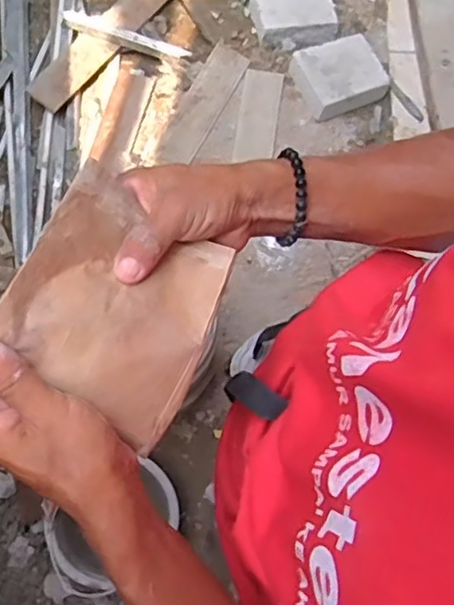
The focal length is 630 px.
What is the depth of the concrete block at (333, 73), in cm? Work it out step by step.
Edge pixels: (298, 91), (379, 61)
Physical size ≈ 21.7 cm
Size in pixels = sqrt((379 - 298)^2 + (91 - 61)^2) = 86 px
Depth = focal length * physical size / size in pixels = 630 * 21.7 / 86 = 159.0 cm
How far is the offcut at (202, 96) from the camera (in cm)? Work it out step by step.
Edge pixels: (232, 49), (166, 163)
Physical size ≈ 33.2 cm
Size in pixels = sqrt((232 - 166)^2 + (163 - 49)^2) = 132 px
Depth = focal length * physical size / size in pixels = 630 * 33.2 / 132 = 158.5 cm
